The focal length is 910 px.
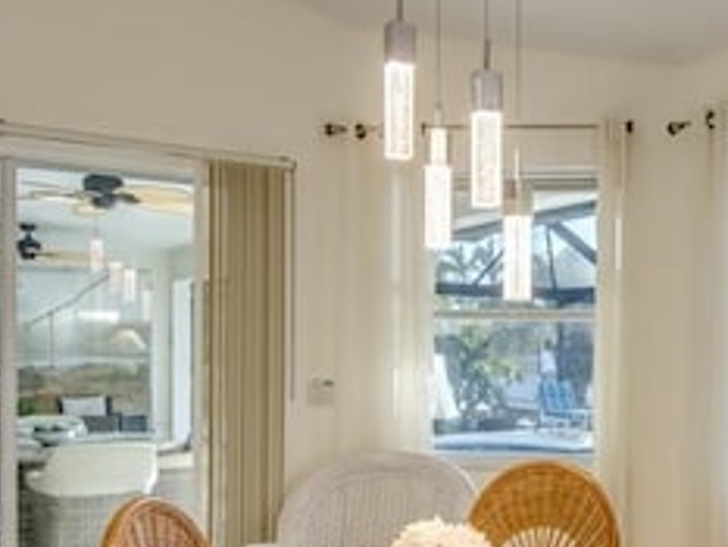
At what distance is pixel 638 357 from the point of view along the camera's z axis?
12.5 ft

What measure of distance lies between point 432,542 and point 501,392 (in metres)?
2.31

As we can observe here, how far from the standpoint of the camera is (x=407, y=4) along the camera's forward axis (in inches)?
152

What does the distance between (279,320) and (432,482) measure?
3.06ft

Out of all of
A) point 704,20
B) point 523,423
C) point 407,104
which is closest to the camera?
point 407,104

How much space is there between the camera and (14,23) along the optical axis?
12.4 feet

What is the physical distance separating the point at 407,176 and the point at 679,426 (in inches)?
63.2

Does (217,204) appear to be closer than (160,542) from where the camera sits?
No

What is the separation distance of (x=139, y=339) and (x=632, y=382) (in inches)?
80.8

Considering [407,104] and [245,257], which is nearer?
[407,104]

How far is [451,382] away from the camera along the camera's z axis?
13.8 ft

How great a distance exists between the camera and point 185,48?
13.2 feet

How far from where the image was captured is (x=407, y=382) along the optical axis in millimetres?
4000

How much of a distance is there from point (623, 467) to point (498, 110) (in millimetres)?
2259

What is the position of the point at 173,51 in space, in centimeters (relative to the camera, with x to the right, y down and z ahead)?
(-68, -84, 401)

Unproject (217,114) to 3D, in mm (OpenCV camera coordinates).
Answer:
(-535, -619, 4059)

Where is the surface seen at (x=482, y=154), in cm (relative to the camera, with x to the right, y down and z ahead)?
(25, -24, 192)

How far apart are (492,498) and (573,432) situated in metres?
1.35

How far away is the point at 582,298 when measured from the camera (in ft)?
13.1

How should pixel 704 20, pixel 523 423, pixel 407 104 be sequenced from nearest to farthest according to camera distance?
pixel 407 104 < pixel 704 20 < pixel 523 423

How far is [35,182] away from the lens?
392cm

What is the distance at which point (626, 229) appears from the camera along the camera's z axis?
383 centimetres
